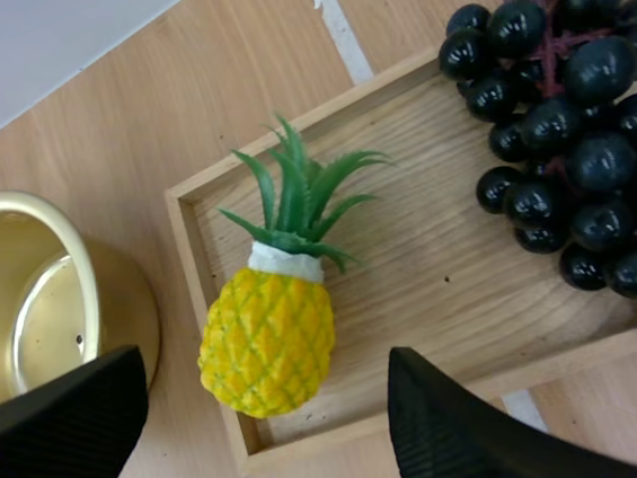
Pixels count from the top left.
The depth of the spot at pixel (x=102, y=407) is 3.6 inches.
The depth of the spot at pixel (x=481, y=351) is 7.9 inches.
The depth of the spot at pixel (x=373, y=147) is 9.4 inches.
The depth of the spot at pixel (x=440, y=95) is 9.0 inches.
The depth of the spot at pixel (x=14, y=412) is 2.9 inches.
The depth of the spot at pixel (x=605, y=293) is 7.3 inches.
